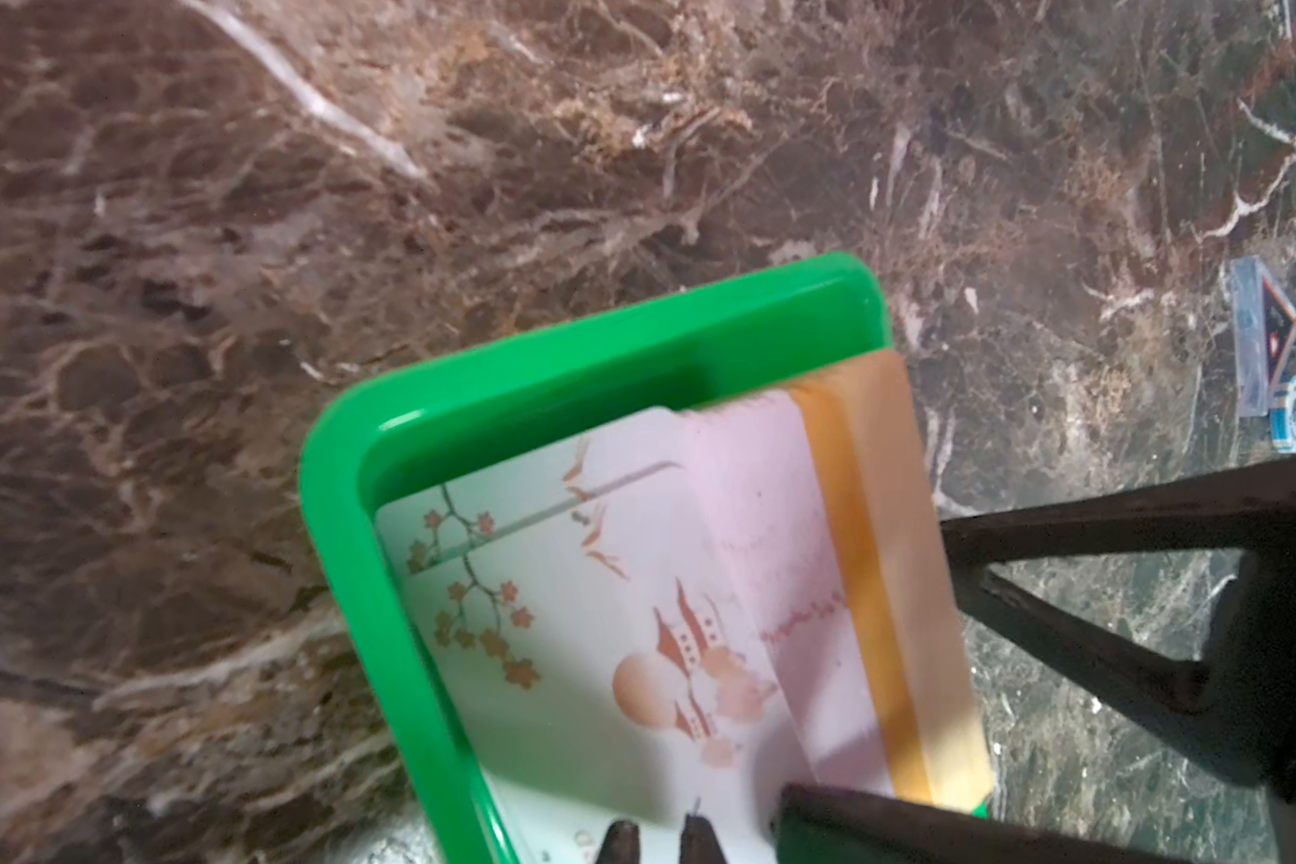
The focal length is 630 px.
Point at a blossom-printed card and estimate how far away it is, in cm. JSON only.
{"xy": [588, 627], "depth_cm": 9.2}
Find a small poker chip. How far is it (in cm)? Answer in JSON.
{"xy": [1290, 413], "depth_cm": 33.2}
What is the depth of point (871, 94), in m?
0.168
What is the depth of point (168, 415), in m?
0.091
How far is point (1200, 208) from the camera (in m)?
0.282
